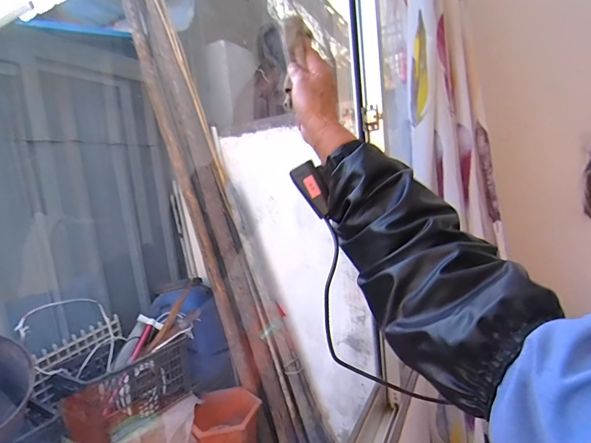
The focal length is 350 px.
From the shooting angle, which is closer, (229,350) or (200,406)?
(200,406)

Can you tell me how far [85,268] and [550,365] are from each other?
194.4 centimetres

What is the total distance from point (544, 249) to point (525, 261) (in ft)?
0.271

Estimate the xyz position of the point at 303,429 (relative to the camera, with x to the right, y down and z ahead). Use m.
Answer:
(0.045, 1.103, 1.874)

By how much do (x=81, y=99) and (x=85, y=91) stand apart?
1.84 inches

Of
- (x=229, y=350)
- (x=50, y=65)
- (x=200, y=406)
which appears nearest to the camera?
(x=50, y=65)

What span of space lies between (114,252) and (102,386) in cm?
71.5

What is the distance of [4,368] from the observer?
51.65 inches

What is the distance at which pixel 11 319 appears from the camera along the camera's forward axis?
1509 mm

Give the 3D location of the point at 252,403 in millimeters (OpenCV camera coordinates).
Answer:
(-221, 948, 1837)

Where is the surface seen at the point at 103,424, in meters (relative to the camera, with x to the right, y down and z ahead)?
(-0.785, 0.831, 1.447)

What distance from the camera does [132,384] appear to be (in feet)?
4.947

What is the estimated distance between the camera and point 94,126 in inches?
70.00

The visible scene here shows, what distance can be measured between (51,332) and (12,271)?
12.55 inches

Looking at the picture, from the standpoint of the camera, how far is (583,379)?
210 mm

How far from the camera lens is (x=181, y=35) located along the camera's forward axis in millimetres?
2350

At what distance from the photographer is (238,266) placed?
1931 millimetres

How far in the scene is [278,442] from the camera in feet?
6.060

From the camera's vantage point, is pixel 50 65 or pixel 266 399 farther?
pixel 266 399

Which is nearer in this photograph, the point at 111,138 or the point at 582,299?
the point at 582,299

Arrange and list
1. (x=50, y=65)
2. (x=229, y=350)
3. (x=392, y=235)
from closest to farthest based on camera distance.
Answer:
(x=392, y=235)
(x=50, y=65)
(x=229, y=350)

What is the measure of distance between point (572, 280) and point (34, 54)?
2.378 m

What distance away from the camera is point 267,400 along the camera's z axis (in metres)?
1.885
